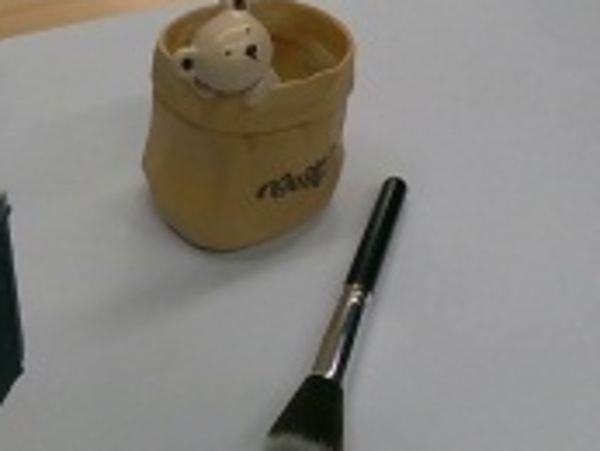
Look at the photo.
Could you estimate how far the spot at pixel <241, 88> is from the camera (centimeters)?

25.1 centimeters.

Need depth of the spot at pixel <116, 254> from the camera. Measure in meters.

0.303 meters.

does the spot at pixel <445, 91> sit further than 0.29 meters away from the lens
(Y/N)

Y.

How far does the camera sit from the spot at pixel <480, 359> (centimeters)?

28.2 centimeters.

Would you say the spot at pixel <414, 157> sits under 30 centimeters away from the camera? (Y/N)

N.

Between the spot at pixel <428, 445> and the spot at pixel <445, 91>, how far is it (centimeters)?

22.2 centimeters.

